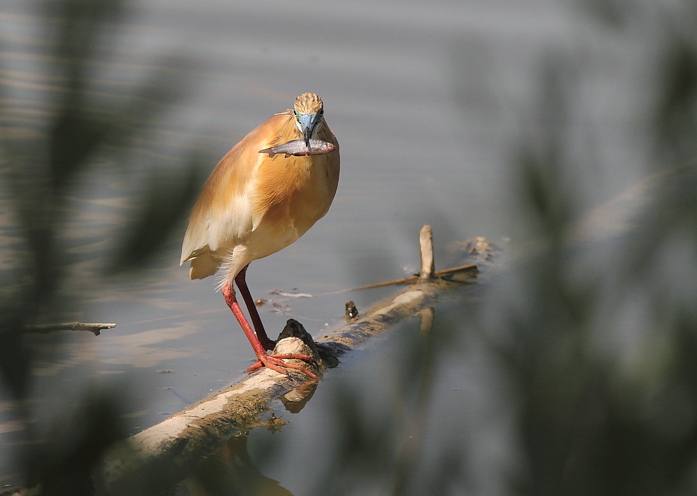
(1) Estimate depth: the spot at 230,426. In centimetres, please. A rough figure will do.
Solution: around 130 centimetres
(2) How far from the squacco heron at 261,209 is the silver fish at 300,148 in centimetres? A rough figure will do.
Solution: around 15 centimetres
(3) How far is the spot at 556,291 from where the picture was taken in centimetres? A rough figure will do.
Solution: around 74 centimetres
(4) Need to know if the spot at 664,407 is further from the camera than the squacco heron at 261,209. (yes/no)
Solution: no
(5) Give me the range from the camera to the silver fish at 300,148. In centimetres, please. A rough figure will do.
Solution: around 128 centimetres
(6) How far away does the spot at 54,42 sit from the point where this was shot in centimetres? A rough figure will do.
Solution: around 69 centimetres
